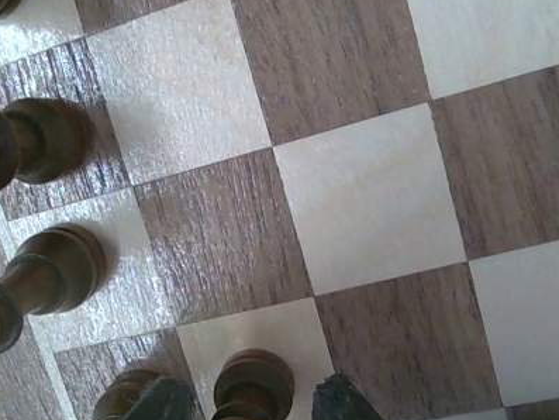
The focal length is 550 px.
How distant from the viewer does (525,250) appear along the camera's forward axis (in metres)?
0.104

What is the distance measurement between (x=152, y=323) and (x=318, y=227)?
0.134 feet

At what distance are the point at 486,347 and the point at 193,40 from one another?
3.19 inches

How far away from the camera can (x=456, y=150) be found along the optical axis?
0.102 meters

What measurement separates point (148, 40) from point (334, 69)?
0.036 meters

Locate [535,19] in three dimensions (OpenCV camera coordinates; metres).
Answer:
(0.044, -0.033, 0.097)

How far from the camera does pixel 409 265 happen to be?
0.351 feet

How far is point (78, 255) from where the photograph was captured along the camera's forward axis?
0.105m

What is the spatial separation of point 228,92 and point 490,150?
0.161ft

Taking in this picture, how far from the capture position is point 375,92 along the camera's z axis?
0.334ft

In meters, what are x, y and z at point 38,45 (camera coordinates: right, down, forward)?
(-0.048, -0.033, 0.107)

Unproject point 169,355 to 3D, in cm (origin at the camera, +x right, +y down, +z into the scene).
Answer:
(-2.3, 3.1, 11.6)

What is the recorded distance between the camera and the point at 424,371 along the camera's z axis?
0.363ft

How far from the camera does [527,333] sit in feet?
0.351

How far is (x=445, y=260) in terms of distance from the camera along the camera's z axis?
106 millimetres

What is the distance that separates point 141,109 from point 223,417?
0.196ft

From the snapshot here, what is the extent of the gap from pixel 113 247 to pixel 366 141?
0.182 ft

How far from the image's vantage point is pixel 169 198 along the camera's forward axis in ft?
0.360
